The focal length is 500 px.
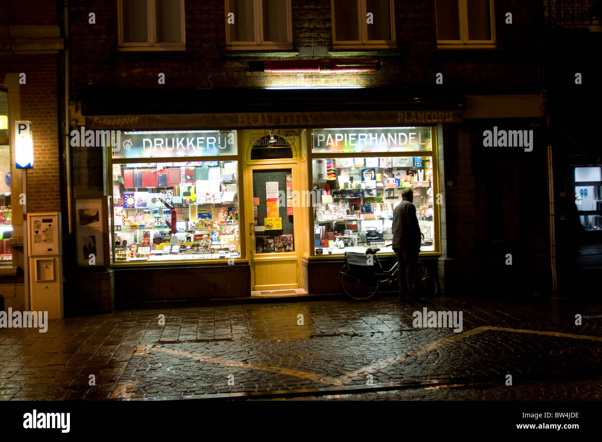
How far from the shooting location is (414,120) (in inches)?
388

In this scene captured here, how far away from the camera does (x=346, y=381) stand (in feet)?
18.3

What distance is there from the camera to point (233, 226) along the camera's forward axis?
10336mm

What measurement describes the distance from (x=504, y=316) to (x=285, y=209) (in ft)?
15.7

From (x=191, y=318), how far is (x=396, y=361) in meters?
4.08

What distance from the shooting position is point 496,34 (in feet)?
34.1

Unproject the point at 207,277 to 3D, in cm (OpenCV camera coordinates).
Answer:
(-186, 112, 992)

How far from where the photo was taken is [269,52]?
9.94m

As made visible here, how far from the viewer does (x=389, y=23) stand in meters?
10.4

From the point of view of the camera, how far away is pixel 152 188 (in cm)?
1012

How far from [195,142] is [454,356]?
6.47m

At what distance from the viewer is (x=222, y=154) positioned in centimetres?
1022

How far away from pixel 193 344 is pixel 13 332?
3.28 m

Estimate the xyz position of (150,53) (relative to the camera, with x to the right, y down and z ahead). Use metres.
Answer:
(-2.93, -3.25, 9.73)

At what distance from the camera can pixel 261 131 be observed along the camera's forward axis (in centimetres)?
1058

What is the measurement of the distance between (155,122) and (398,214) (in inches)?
193

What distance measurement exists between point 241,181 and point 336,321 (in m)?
3.62

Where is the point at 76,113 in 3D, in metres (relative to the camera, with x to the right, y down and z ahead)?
(-4.22, -2.02, 9.38)
